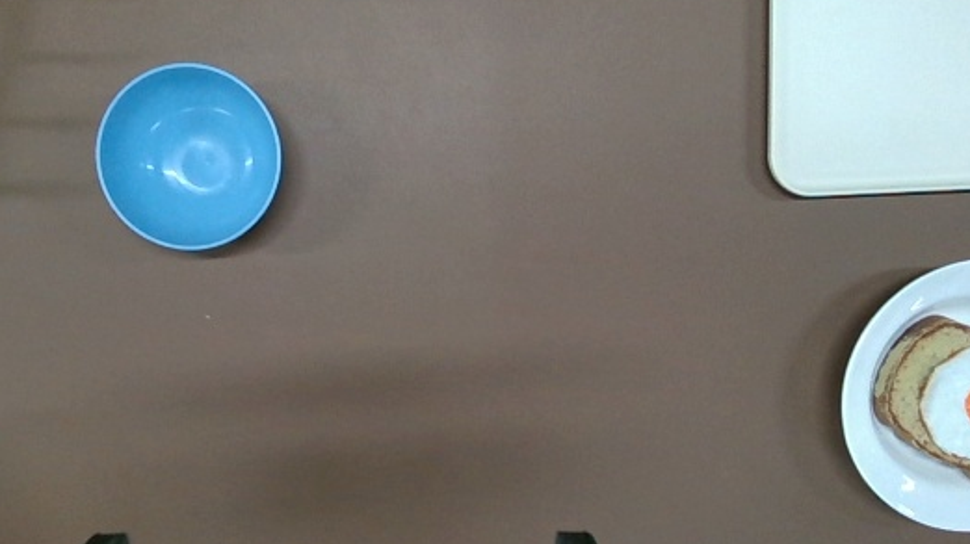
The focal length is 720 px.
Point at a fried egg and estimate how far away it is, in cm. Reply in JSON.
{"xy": [952, 388], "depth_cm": 56.7}
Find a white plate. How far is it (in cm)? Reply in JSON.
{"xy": [915, 483], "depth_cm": 58.4}
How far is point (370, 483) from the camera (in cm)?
59.9
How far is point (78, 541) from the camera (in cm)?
60.2
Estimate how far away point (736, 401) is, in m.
0.596
